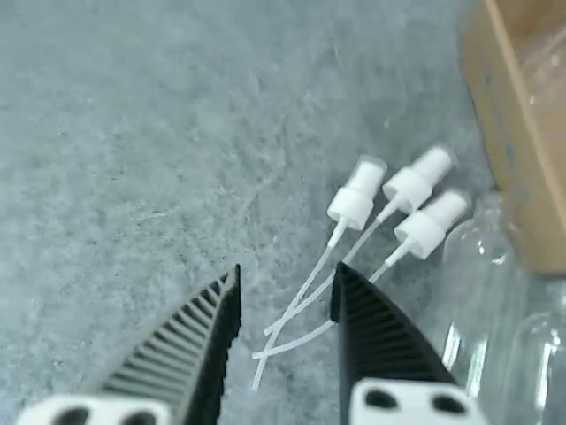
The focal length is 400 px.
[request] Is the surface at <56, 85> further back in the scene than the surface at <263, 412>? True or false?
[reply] true
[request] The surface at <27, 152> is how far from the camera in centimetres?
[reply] 27.6
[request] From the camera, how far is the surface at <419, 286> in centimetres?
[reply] 21.8
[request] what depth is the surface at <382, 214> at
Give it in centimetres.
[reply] 22.0
